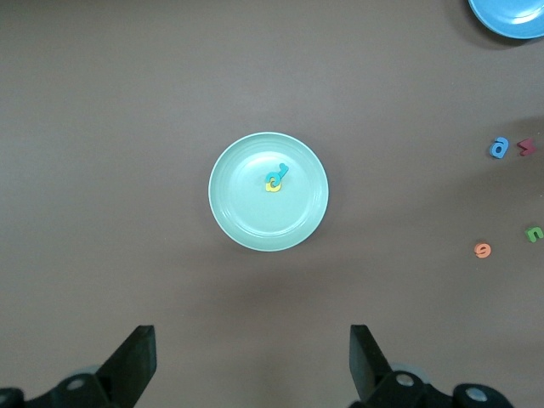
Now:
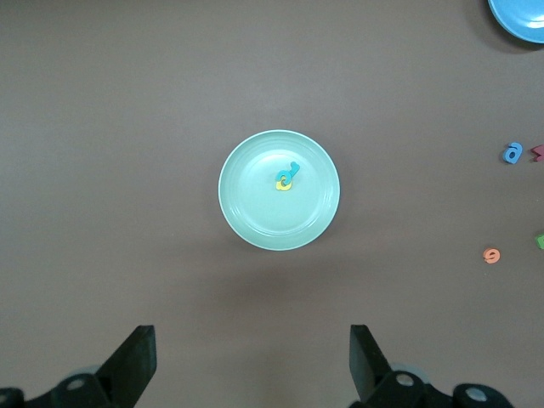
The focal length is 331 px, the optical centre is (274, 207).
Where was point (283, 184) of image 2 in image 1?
[272, 186]
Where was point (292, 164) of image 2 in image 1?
[281, 165]
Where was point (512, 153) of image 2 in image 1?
[499, 148]
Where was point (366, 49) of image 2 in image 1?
[350, 50]
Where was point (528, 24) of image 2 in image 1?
[509, 20]
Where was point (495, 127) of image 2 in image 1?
[481, 122]
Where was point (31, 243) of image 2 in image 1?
[26, 251]
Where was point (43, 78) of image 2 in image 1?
[34, 89]
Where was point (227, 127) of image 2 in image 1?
[216, 131]
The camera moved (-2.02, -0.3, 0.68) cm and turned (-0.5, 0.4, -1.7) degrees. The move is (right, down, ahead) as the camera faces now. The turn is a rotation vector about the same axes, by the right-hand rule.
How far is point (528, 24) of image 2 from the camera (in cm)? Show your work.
In image 1: (509, 20)
Lens distortion: small
Corrected for the turn = (509, 20) rotated by (0.5, -0.4, 1.7) degrees = (512, 24)
Shift in x = 512 - 528 = -16 px
Pixels from centre = 512 - 274 = 238 px
Depth = (focal length * move right - pixels from centre * move ahead) / shift = (331 * (-2.02) - 238 * 0.68) / (-16) = (-668.62 - 161.84) / (-16) = -830.46 / (-16) = 51.9 cm
